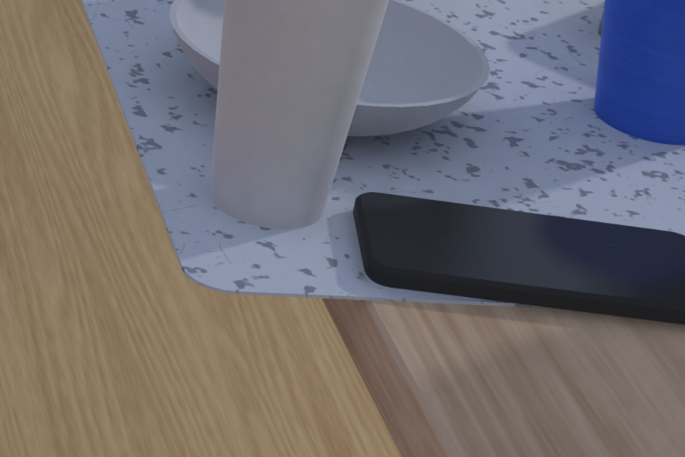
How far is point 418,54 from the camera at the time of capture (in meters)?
1.017

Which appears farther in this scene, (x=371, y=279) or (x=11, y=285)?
(x=11, y=285)

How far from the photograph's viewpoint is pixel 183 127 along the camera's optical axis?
934 mm

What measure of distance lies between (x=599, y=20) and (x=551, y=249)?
12.29 inches

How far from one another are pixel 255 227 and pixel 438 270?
0.077 m

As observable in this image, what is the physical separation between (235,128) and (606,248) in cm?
16.0

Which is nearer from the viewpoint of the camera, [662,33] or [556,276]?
[556,276]

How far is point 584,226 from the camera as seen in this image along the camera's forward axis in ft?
2.952

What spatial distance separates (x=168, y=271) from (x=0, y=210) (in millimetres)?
224

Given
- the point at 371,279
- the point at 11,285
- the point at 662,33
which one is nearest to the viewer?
the point at 371,279

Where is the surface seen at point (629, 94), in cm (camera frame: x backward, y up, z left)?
(-101.1, 6.2, -13.3)

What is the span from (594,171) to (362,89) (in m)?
0.112

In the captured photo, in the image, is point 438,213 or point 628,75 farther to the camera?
point 628,75

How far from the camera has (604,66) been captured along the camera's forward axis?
1.021 m

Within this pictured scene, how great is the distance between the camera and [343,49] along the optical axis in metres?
0.827

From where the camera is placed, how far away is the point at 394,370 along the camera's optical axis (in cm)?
79.3

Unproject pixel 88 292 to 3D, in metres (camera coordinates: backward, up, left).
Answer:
(-2.454, -0.072, 0.285)

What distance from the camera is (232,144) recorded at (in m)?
0.852

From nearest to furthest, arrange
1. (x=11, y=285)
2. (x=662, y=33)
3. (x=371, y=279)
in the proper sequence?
(x=371, y=279), (x=662, y=33), (x=11, y=285)

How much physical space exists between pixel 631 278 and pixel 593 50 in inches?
10.79

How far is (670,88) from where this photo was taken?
3.288 feet

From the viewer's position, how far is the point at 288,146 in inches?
33.22

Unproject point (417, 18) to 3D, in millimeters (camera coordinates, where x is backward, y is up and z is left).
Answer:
(-1024, 98, -35)
